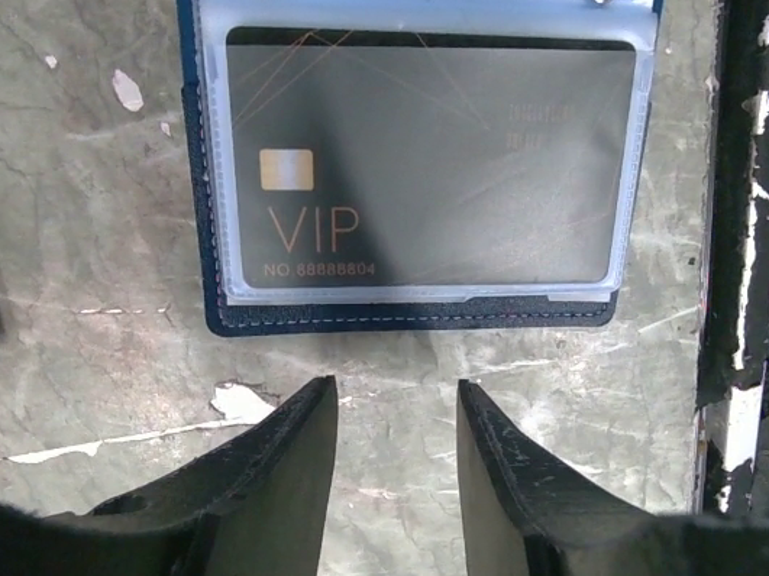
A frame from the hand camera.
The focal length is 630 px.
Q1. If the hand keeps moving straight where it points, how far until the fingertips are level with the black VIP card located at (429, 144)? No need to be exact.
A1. 3 centimeters

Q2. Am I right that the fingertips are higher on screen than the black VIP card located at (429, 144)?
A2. No

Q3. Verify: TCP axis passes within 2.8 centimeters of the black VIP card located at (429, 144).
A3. No

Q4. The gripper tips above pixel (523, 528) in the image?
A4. Yes

